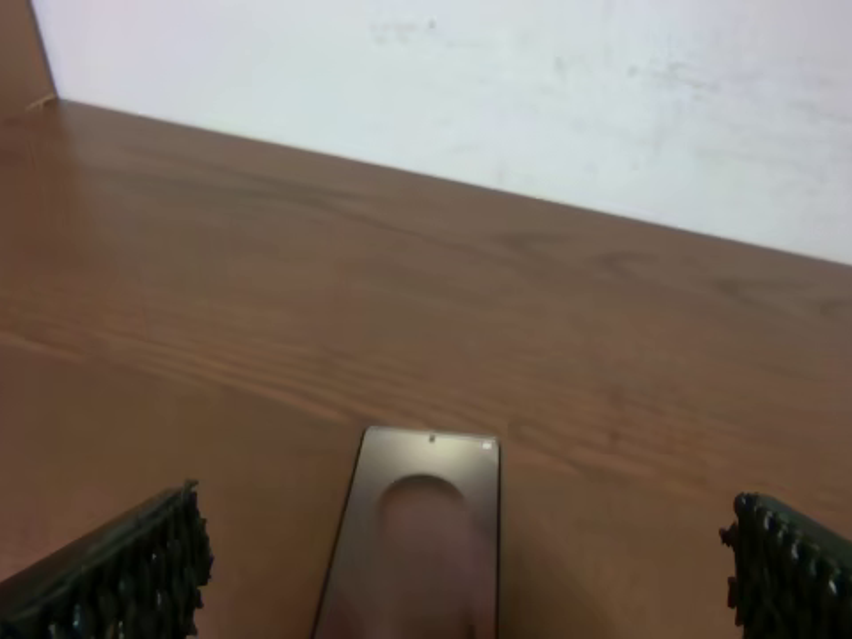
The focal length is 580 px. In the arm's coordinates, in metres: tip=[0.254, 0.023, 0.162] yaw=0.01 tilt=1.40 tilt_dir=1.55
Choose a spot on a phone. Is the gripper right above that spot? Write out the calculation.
Phone: at (414, 544)
Spot straight below the gripper: below the picture
Error right in the picture: about -0.006 m
Error up in the picture: about 0.104 m
Picture right, in the arm's axes = (cos(yaw), sin(yaw)) = (cos(0.01), sin(0.01)) = (1.000, 0.010)
Picture up, in the arm's axes = (-sin(yaw), cos(yaw)) = (-0.010, 1.000)
Move = error right * picture right + error up * picture up = -0.006 * (1.000, 0.010) + 0.104 * (-0.010, 1.000) = (-0.007, 0.104) m
Goal = tip + move = (0.254, 0.023) + (-0.007, 0.104) = (0.247, 0.127) m
Distance to move = sqrt((-0.007)^2 + 0.104^2) = 0.104 m
Lined up (within 0.02 m)? 0.104 >= 0.02, so no
